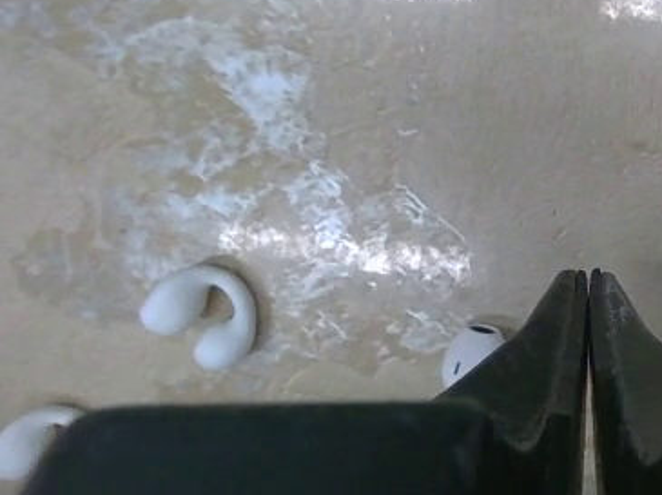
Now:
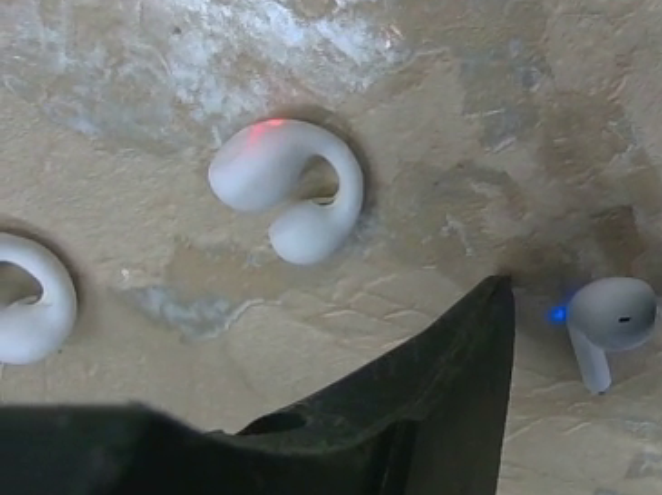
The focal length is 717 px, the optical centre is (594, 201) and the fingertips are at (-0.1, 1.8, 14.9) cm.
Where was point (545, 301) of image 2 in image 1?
[415, 363]
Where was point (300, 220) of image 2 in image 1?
[209, 335]
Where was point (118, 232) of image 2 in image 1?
[122, 387]
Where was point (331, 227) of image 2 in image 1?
[232, 335]
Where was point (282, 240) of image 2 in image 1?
[199, 353]
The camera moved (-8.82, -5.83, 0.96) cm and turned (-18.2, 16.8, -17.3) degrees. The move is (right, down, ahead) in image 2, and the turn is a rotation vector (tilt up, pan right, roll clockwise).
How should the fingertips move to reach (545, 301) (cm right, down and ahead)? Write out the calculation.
In image 1: (415, 363)
Lens distortion: small
With the camera's turn undone = (415, 363) rotated by (18.2, -16.8, 17.3) degrees = (160, 37)
Parallax in x = 160 - 545 = -385 px
Pixels from centre = 160 - 594 = -434 px
Depth = (focal length × move right - pixels from centre × move ahead) / parallax = (717 × (-8.82) - (-434) × 0.96) / (-385) = (-6323.94 - (-416.64)) / (-385) = -5907.3 / (-385) = 15.3 cm
Right of the camera = (x - centre x) × depth / focal length = (545 - 594) × 15.3 / 717 = -1.0 cm
Down from the camera = (y - centre y) × depth / focal length = (301 - 201) × 15.3 / 717 = 2.1 cm
From the fingertips = (right, down, depth) - fingertips = (-1.0, 2.1, 15.3) - (-0.1, 1.8, 14.9) = (-0.9, 0.3, 0.4) cm
Between the fingers? yes
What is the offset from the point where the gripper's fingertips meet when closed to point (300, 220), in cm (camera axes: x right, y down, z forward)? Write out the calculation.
In image 1: (209, 335)
Lens distortion: small
With the camera's turn undone = (209, 335) rotated by (18.2, -16.8, 17.3) degrees = (-127, -81)
Parallax in x = -127 - 300 = -427 px
Pixels from centre = -127 - 594 = -721 px
Depth = (focal length × move right - pixels from centre × move ahead) / parallax = (717 × (-8.82) - (-721) × 0.96) / (-427) = (-6323.94 - (-692.16)) / (-427) = -5631.78 / (-427) = 13.2 cm
Right of the camera = (x - centre x) × depth / focal length = (300 - 594) × 13.2 / 717 = -5.4 cm
Down from the camera = (y - centre y) × depth / focal length = (220 - 201) × 13.2 / 717 = 0.3 cm
From the fingertips = (right, down, depth) - fingertips = (-5.4, 0.3, 13.2) - (-0.1, 1.8, 14.9) = (-5.3, -1.5, -1.7) cm
Between the fingers? no
